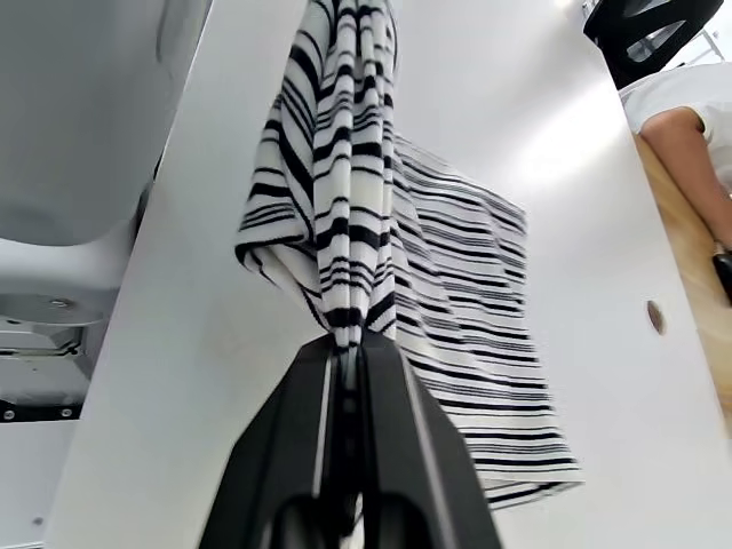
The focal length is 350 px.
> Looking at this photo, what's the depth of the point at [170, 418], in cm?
About 14.2 cm.
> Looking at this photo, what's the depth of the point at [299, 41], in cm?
About 10.6 cm.
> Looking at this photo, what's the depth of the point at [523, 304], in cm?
About 26.9 cm.
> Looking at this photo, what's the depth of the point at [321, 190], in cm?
About 9.5 cm.
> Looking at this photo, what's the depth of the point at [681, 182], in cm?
About 65.0 cm.
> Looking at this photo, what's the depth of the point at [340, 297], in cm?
About 8.4 cm.
